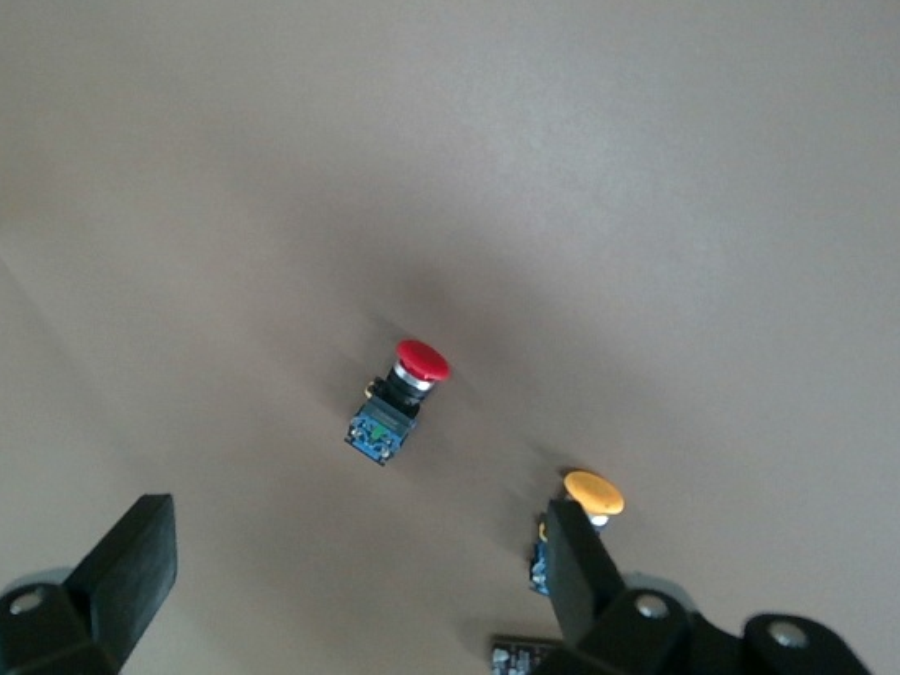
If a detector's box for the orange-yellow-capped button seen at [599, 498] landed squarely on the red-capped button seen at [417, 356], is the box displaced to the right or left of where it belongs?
Left

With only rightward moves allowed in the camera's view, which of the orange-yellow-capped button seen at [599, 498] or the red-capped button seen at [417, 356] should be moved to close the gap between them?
The red-capped button

